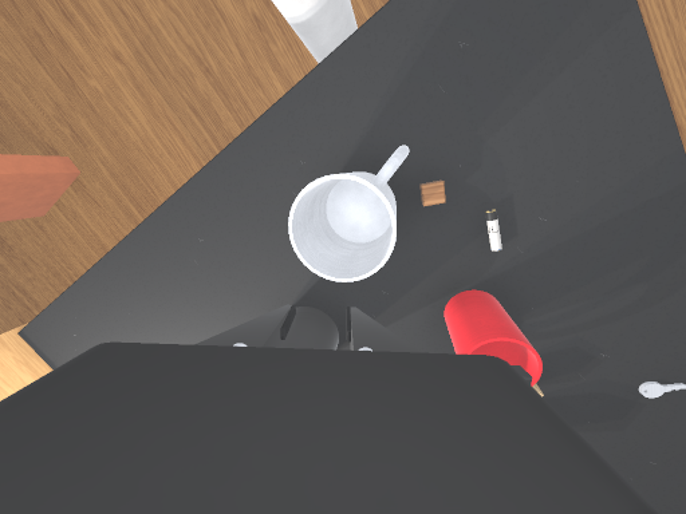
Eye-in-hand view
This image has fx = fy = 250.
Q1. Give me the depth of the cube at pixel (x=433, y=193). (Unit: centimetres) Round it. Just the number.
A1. 26

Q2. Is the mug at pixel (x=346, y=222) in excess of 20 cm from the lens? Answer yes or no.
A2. Yes

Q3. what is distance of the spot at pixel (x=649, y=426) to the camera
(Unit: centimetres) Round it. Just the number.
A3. 32

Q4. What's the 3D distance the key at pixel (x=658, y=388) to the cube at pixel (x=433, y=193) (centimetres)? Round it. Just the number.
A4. 36

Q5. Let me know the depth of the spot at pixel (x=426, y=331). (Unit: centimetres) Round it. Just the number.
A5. 34

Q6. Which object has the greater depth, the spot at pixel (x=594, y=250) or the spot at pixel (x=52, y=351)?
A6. spot at pixel (x=52, y=351)

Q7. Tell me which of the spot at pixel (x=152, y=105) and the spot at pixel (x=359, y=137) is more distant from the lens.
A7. spot at pixel (x=152, y=105)

